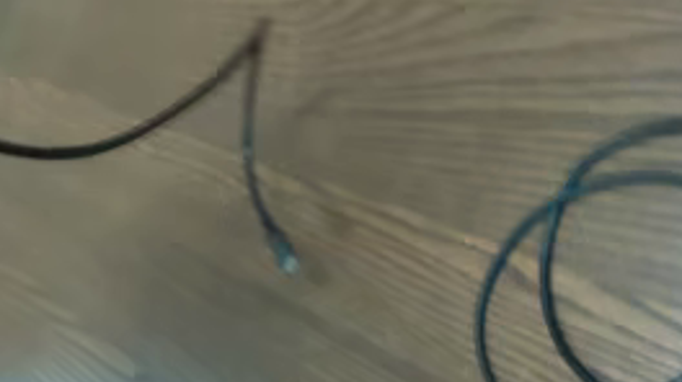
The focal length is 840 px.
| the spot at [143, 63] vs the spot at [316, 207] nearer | spot at [316, 207] |
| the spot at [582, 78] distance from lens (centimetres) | 42 |
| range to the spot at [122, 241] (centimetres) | 63 |
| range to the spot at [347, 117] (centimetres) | 51 |
